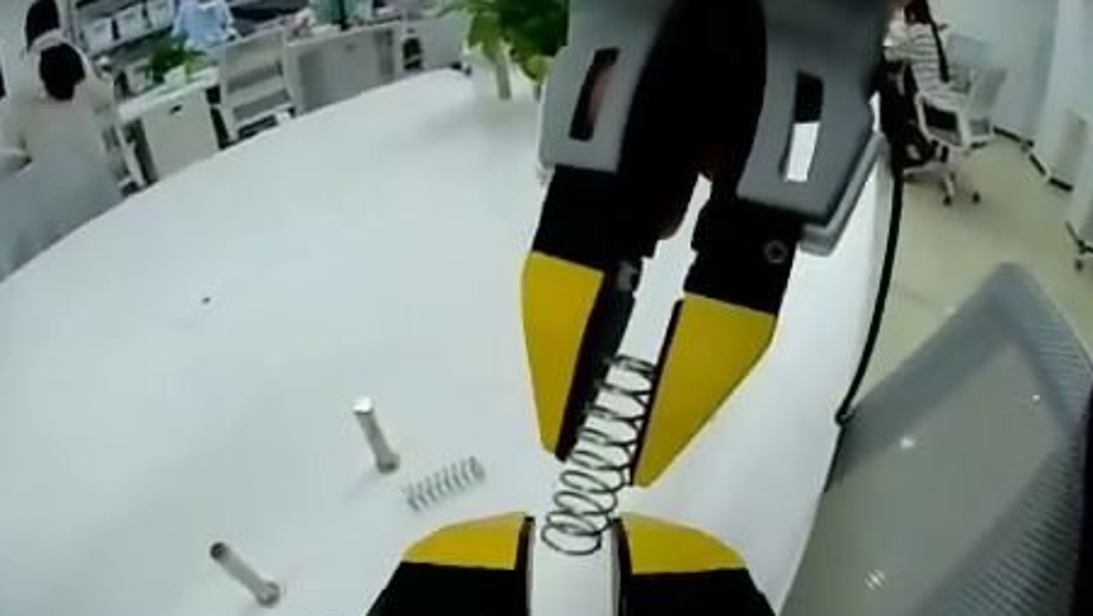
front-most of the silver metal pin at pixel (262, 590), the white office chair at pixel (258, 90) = silver metal pin
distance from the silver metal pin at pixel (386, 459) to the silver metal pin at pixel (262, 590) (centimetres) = 11.9
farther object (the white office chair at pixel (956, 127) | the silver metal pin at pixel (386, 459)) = white office chair
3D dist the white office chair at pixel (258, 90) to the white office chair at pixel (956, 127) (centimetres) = 409.1
